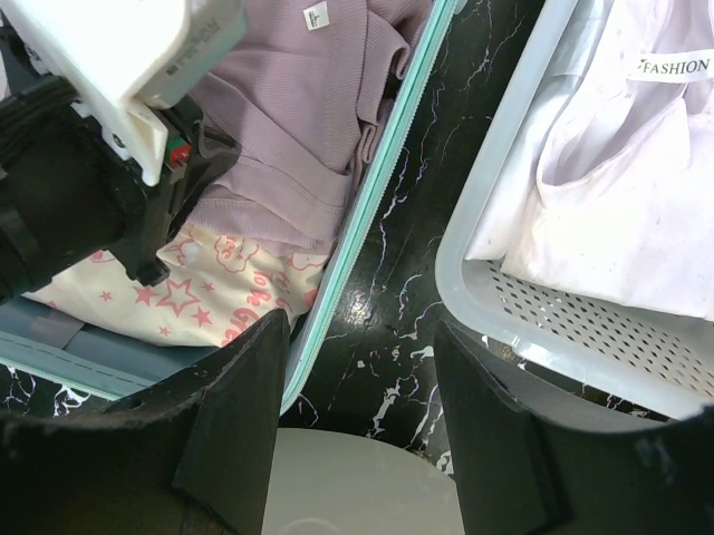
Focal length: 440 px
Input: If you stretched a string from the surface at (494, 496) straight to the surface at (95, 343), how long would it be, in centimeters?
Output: 25.9
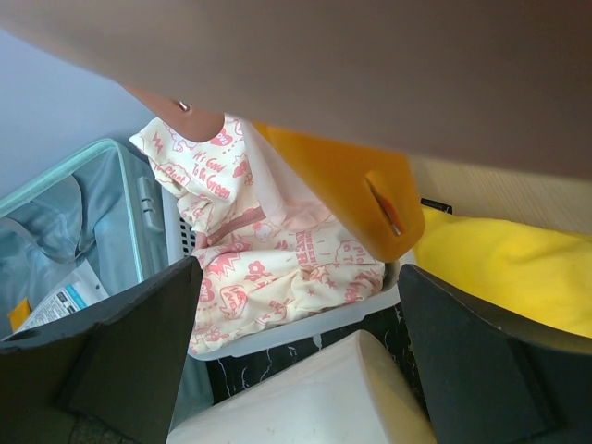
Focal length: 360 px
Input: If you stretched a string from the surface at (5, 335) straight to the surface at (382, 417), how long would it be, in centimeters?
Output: 71.0
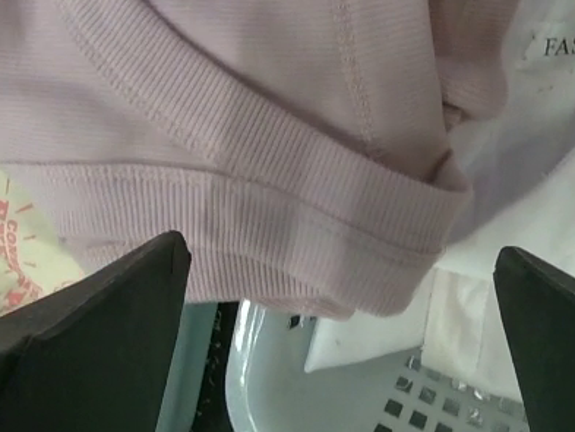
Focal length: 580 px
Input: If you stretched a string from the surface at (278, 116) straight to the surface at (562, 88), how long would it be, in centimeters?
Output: 9.6
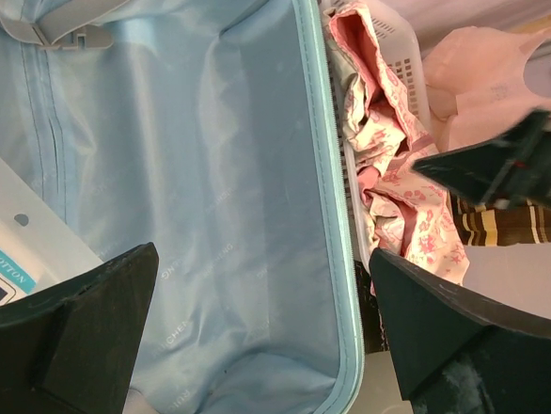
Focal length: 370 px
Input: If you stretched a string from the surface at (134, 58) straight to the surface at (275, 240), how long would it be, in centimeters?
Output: 21.7
